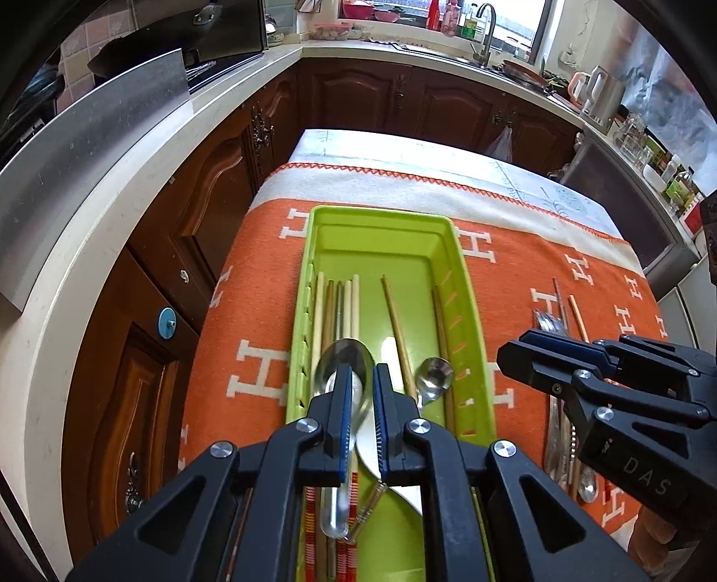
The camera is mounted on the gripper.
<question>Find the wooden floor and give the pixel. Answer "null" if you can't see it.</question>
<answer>null</answer>
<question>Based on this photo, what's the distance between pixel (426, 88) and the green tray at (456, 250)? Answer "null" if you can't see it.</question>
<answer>About 32.5 in.</answer>
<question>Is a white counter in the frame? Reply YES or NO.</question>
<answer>YES.</answer>
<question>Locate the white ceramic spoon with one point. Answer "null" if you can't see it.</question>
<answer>(367, 446)</answer>
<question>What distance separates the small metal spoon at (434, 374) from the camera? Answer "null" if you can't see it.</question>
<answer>About 7.2 in.</answer>
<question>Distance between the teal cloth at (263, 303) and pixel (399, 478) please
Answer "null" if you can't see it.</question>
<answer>null</answer>
